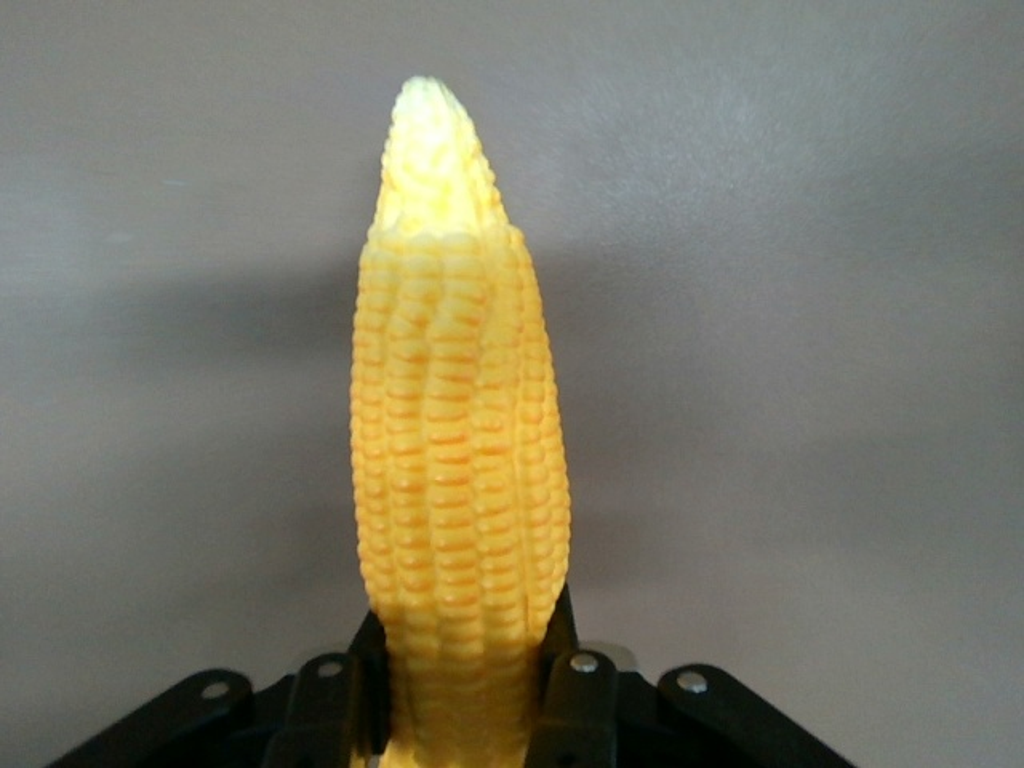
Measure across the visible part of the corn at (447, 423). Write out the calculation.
Physical size ≈ 4.3 cm
Opposite edges: (353, 430), (557, 415)
Size in pixels = √((557 - 353)² + (430 - 415)²) = 205 px
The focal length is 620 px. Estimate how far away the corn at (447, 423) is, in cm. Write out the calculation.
Distance = focal length × physical size / size in pixels = 620 × 4.3 / 205 = 13.0 cm
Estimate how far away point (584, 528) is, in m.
0.210
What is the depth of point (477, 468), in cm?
12.2
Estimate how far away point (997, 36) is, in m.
0.171
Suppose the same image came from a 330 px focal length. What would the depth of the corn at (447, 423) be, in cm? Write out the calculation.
Distance = focal length × physical size / size in pixels = 330 × 4.3 / 205 = 6.9 cm
